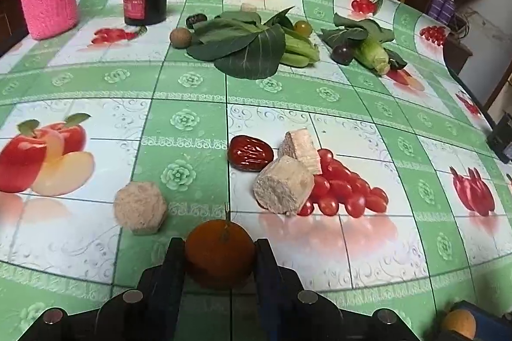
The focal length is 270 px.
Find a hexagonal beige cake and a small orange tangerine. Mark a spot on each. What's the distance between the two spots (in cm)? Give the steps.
Hexagonal beige cake: at (140, 207), depth ≈ 12.3 cm
Small orange tangerine: at (219, 253), depth ≈ 10.2 cm
Gap in the image plane ≈ 4.1 cm
Depth gap = 12.3 − 10.2 = 2.1 cm
Total distance = √(gap in the image plane² + depth gap²) = √(4.1² + 2.1²) = 4.6 cm
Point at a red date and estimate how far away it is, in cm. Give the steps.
Position in the image: (250, 153)
Edge pixels: (246, 171), (255, 137)
Size in pixels = √((255 − 246)² + (171 − 137)²) = 35 px
Actual size ≈ 2.1 cm
Depth = focal length × actual size / size in pixels = 270 × 2.1 / 35 = 16.2 cm
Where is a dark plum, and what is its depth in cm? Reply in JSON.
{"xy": [342, 55], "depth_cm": 26.8}
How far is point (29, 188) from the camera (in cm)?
14.3
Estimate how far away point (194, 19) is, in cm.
27.5
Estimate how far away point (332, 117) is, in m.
0.208
